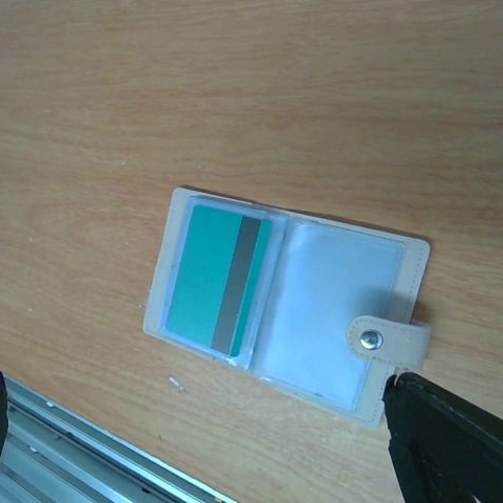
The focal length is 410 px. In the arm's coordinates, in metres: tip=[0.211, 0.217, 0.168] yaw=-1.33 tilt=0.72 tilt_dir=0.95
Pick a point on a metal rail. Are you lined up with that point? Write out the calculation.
Metal rail: at (18, 419)
Going straight down, the gripper lands at: (331, 328)
Error right in the picture ≈ -0.270 m
Error up in the picture ≈ -0.097 m
Picture right, in the arm's axes = (cos(yaw), sin(yaw)) = (cos(-1.33), sin(-1.33)) = (0.238, -0.971)
Picture up, in the arm's axes = (-sin(yaw), cos(yaw)) = (0.971, 0.238)
Move = error right × picture right + error up × picture up = -0.270 × (0.238, -0.971) + (-0.097) × (0.971, 0.238) = (-0.158, 0.239) m
New position = tip + move = (0.211, 0.217) + (-0.158, 0.239) = (0.053, 0.456) m
Distance to move = √((-0.158)² + 0.239²) = 0.287 m
Lined up (within 0.02 m)? 0.287 ≥ 0.02, so no
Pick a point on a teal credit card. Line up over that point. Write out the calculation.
Teal credit card: at (216, 277)
Going straight down, the gripper lands at: (331, 328)
Error right in the picture ≈ -0.068 m
Error up in the picture ≈ 0.028 m
Picture right, in the arm's axes = (cos(yaw), sin(yaw)) = (cos(-1.33), sin(-1.33)) = (0.238, -0.971)
Picture up, in the arm's axes = (-sin(yaw), cos(yaw)) = (0.971, 0.238)
Move = error right × picture right + error up × picture up = -0.068 × (0.238, -0.971) + 0.028 × (0.971, 0.238) = (0.011, 0.073) m
New position = tip + move = (0.211, 0.217) + (0.011, 0.073) = (0.222, 0.290) m
Distance to move = √(0.011² + 0.073²) = 0.074 m
Lined up before the move (within 0.02 m)? 0.074 ≥ 0.02, so no
